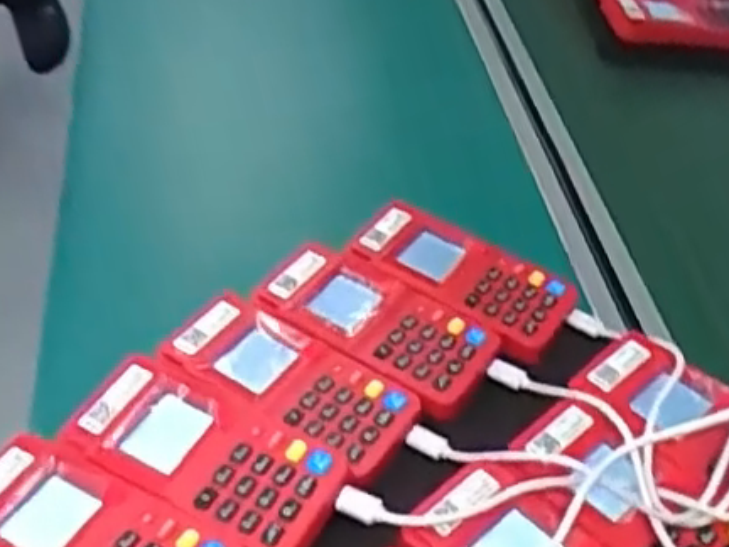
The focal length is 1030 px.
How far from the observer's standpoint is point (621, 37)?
798 millimetres

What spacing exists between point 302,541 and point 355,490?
0.033 m

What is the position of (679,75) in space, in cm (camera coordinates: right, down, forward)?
(24.5, -15.5, 81.7)

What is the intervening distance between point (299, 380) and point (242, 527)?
8.8 cm

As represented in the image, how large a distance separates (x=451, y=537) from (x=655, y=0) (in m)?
0.529

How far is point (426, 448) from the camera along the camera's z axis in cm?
47.5

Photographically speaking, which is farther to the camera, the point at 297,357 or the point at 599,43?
the point at 599,43

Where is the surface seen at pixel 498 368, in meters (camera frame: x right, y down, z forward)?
(0.066, 0.047, 0.507)

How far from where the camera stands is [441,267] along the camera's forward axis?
0.551 metres

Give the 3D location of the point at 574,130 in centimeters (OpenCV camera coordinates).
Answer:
(18.5, -12.6, 91.9)

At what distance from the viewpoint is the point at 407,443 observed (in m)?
0.475

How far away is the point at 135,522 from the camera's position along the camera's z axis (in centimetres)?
40.4

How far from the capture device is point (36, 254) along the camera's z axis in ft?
4.667

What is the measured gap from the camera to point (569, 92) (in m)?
0.867

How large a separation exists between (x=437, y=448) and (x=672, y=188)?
0.543m

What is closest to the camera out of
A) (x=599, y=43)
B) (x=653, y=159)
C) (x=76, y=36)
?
(x=599, y=43)

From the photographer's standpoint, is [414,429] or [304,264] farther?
[304,264]

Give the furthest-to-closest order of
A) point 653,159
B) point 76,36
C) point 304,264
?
point 76,36, point 653,159, point 304,264

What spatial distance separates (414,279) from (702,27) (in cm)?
40.6

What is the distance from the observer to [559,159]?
97.9 cm

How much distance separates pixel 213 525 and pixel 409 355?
137 millimetres

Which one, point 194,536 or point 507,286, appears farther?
point 507,286

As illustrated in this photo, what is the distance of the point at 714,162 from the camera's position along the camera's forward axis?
34.97 inches
